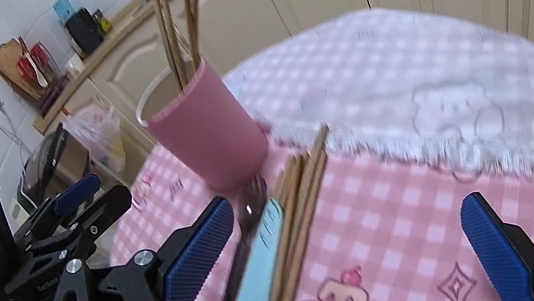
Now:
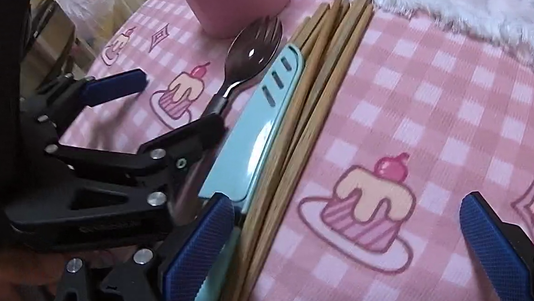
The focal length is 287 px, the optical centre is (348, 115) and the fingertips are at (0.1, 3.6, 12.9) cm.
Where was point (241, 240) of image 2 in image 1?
out of view
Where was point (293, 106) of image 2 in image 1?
[282, 244]
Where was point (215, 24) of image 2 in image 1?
[215, 181]
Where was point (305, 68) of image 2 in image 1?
[285, 215]
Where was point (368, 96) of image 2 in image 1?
[330, 229]
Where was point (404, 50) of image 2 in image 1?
[352, 186]
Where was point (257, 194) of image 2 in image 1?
out of view
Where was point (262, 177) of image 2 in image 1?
[271, 293]
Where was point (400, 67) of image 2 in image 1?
[350, 201]
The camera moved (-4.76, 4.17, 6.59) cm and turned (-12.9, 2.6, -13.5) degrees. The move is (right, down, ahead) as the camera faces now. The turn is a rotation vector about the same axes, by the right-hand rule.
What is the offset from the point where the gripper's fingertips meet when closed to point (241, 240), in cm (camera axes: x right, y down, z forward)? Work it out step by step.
In image 1: out of view, so can't triangulate
Depth ≈ 11.1 cm
Right of the camera ≈ -4.7 cm
Down from the camera ≈ 5.5 cm
Offset = (right, down, depth) - fingertips = (-4.7, 5.5, 11.1) - (0.1, 3.6, 12.9) = (-4.8, 1.9, -1.8) cm
Would closing now pinch that exact spot? maybe
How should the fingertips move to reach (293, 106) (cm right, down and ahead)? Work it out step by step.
In image 1: (282, 244)
Lens distortion: too large to triangulate
Depth ≈ 14.1 cm
Right of the camera = (x - centre x) · depth / focal length = (293 - 348) · 14.1 / 287 = -2.7 cm
Down from the camera = (y - centre y) · depth / focal length = (106 - 115) · 14.1 / 287 = -0.4 cm
Offset = (right, down, depth) - fingertips = (-2.7, -0.4, 14.1) - (0.1, 3.6, 12.9) = (-2.8, -4.0, 1.2) cm
Would closing now pinch that exact spot? no
